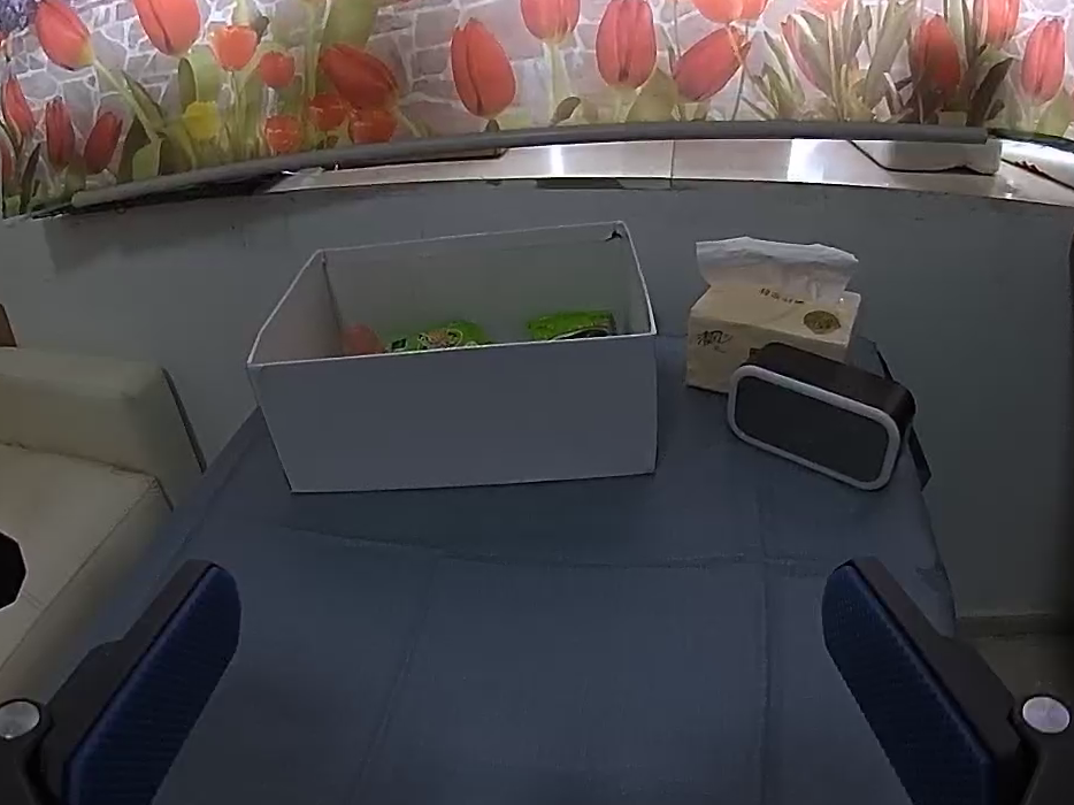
In real life, the one that is shorter in length out of the box near (508, 411) and the dark speaker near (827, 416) is the dark speaker.
Moving the dark speaker over to the box near (508, 411) requires a horizontal shift in the frame to the left.
